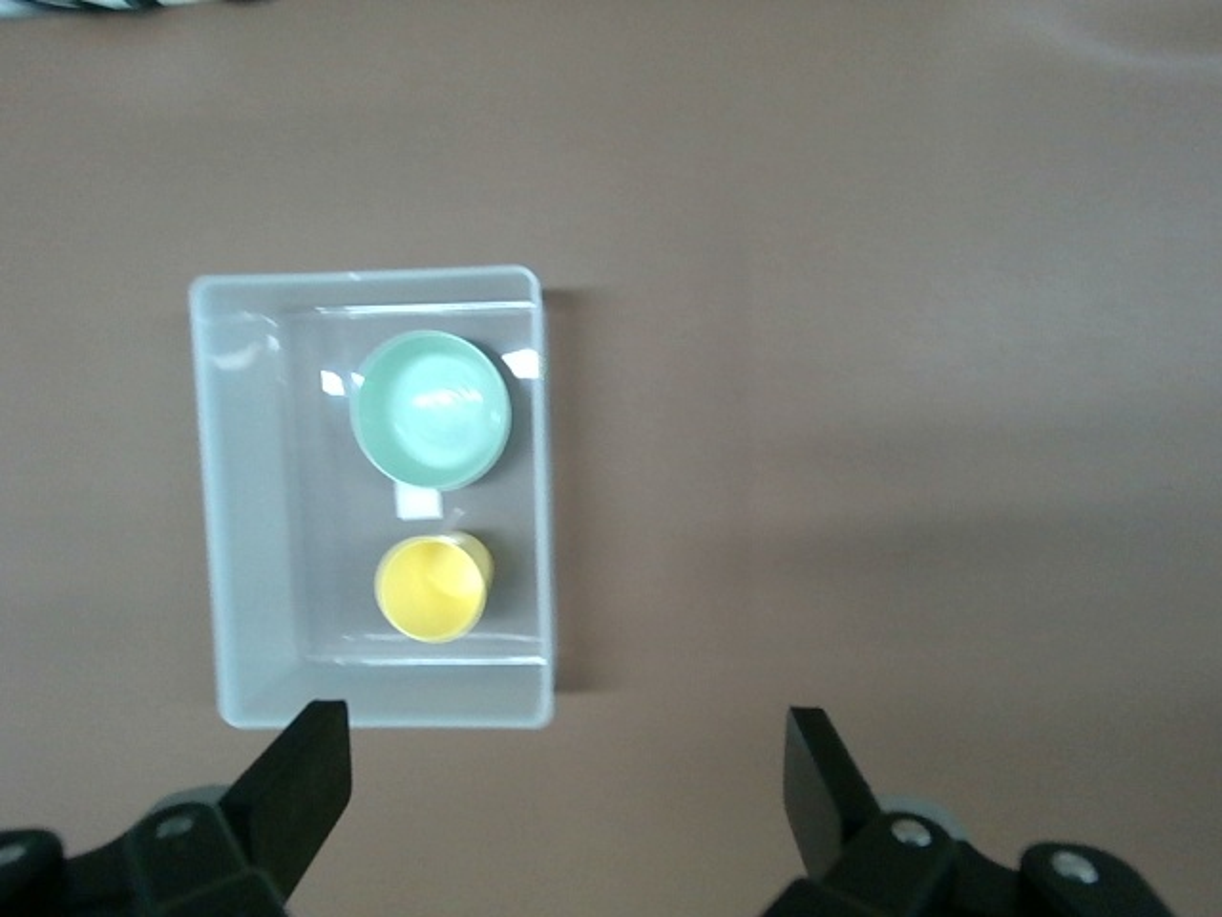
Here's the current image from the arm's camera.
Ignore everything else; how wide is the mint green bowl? 12.9 cm
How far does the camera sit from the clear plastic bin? 62.1 cm
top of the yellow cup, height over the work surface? 7.6 cm
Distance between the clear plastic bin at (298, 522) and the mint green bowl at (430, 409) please 14.8 cm
